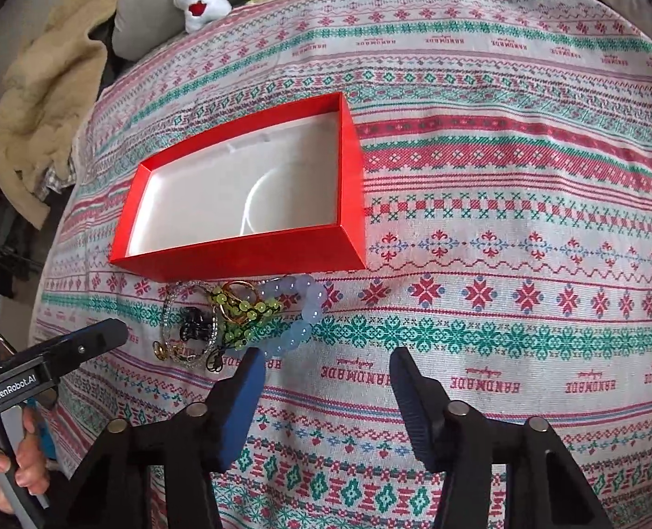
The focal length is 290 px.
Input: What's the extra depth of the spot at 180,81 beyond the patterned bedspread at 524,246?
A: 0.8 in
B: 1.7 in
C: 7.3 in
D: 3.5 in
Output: C
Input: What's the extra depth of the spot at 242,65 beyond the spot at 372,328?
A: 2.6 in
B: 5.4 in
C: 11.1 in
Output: B
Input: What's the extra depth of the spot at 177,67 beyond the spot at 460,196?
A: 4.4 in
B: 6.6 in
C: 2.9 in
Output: B
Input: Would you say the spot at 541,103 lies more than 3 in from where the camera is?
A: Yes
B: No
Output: A
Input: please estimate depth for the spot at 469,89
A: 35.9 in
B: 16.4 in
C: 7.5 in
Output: C
